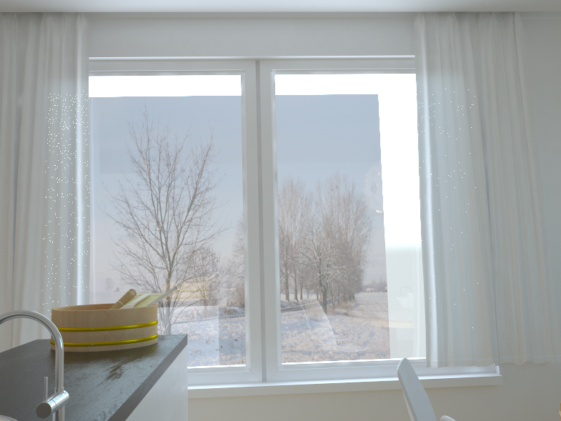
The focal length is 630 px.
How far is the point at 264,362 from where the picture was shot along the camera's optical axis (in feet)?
12.3

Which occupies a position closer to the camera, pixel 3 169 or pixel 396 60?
pixel 3 169

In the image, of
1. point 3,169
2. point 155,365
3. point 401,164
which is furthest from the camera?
point 401,164

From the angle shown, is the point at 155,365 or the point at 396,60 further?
the point at 396,60

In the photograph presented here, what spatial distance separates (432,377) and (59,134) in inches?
100

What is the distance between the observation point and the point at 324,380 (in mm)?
3683

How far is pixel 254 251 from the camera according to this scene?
3.75 metres

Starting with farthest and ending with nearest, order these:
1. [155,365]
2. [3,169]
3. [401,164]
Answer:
[401,164], [3,169], [155,365]

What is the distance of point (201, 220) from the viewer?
3784mm

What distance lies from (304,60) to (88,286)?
72.3 inches

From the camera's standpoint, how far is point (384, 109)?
388 cm

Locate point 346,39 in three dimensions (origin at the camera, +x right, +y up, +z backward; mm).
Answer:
(406, 1045, -3814)

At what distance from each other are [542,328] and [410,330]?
0.75 m

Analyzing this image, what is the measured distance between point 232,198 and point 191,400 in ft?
3.84

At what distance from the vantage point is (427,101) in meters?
3.74

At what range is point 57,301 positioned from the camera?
352 cm

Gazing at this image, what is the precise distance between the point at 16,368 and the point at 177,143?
2.13m

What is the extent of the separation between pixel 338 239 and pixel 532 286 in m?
1.16

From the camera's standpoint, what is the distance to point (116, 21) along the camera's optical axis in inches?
148

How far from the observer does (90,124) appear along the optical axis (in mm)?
3804

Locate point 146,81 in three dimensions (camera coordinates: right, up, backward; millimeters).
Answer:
(-812, 787, -3837)

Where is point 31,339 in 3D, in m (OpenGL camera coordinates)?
(-1.34, -0.69, -3.48)

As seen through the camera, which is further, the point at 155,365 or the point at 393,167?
the point at 393,167
